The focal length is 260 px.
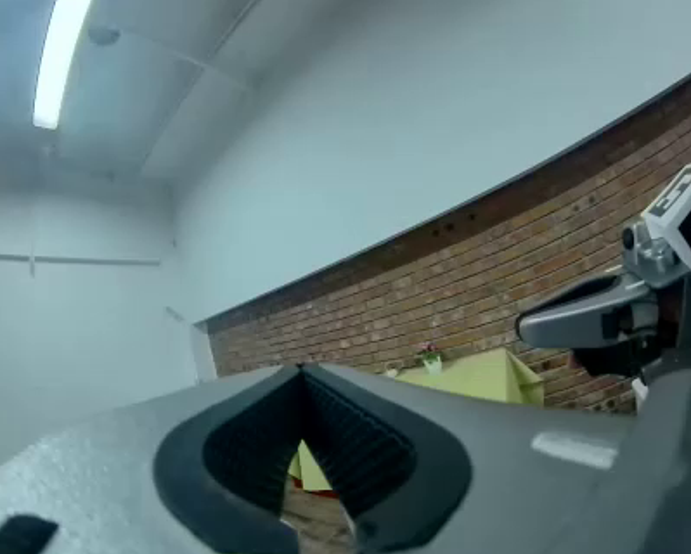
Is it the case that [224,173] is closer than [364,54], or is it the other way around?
[364,54]

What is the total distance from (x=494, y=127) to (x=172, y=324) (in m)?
2.894

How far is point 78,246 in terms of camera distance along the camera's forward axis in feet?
5.149

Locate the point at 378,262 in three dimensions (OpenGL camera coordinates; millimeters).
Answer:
(185, 81, -1486)

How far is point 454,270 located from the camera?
50.73 inches

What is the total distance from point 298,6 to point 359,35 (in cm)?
53.8

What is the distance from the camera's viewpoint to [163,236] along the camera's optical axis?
2335 millimetres

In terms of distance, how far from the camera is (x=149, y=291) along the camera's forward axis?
210.4 centimetres

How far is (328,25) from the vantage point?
136.4 cm

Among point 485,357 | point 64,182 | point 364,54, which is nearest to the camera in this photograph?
point 485,357

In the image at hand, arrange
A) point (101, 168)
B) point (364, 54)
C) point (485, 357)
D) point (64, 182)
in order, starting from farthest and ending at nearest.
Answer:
point (101, 168) → point (64, 182) → point (364, 54) → point (485, 357)

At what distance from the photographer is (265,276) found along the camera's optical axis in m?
1.742

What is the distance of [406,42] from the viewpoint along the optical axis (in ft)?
3.746

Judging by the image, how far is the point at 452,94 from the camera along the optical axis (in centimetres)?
108.3

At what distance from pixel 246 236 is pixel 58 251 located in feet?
5.680

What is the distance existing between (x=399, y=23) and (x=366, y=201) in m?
1.122

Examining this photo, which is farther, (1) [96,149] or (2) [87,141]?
(1) [96,149]

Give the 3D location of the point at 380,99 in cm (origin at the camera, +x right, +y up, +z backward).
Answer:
(22.6, 96.6, -126.3)

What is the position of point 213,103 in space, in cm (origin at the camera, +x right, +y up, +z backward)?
(-109.0, 149.6, -174.8)

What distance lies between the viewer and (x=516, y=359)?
3.662ft

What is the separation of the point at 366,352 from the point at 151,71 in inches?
101.98

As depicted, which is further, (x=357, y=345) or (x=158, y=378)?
(x=158, y=378)

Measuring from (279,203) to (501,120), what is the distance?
1344mm
